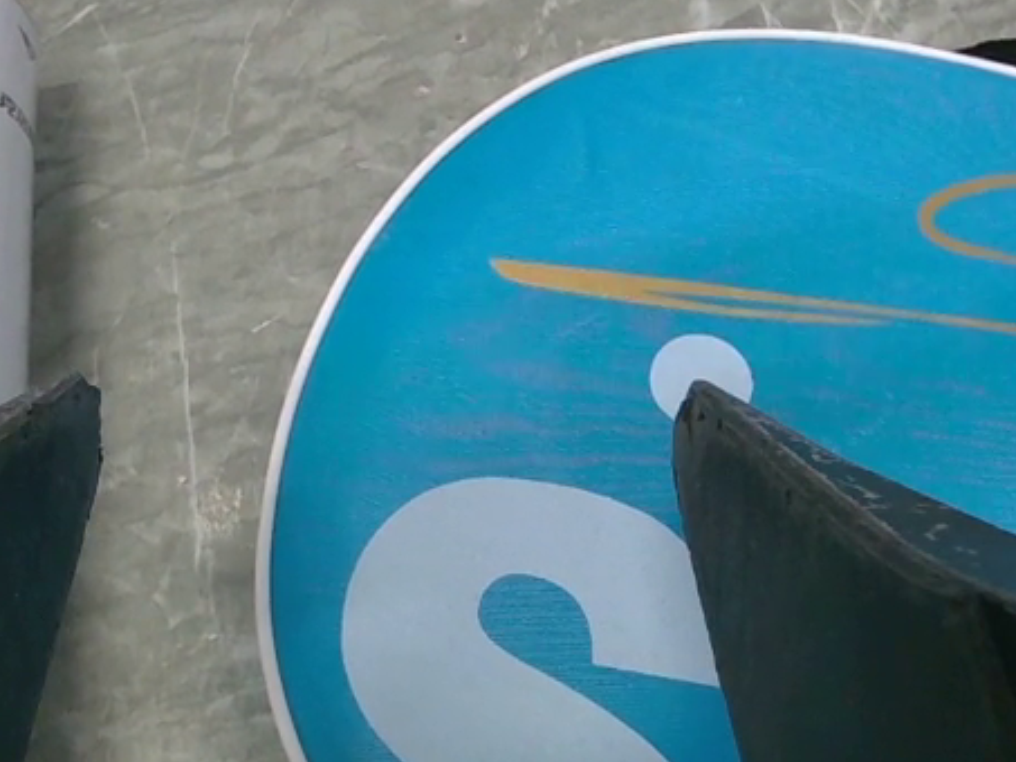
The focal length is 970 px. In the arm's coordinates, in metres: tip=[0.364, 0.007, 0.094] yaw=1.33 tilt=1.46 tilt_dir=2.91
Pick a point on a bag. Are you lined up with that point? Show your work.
Bag: pixel (869, 303)
Spot straight below the gripper: (419, 511)
Gap right in the picture ≈ 0.095 m
Gap up in the picture ≈ 0.042 m
Picture right, in the arm's axes = (cos(yaw), sin(yaw)) = (cos(1.33), sin(1.33)) = (0.238, 0.971)
Picture up, in the arm's axes = (-sin(yaw), cos(yaw)) = (-0.971, 0.238)
Move = gap right × picture right + gap up × picture up = 0.095 × (0.238, 0.971) + 0.042 × (-0.971, 0.238) = (-0.018, 0.102) m
New position = tip + move = (0.364, 0.007) + (-0.018, 0.102) = (0.346, 0.109) m
Distance to move = √((-0.018)² + 0.102²) = 0.104 m
Lined up (within 0.02 m)? 0.104 ≥ 0.02, so no
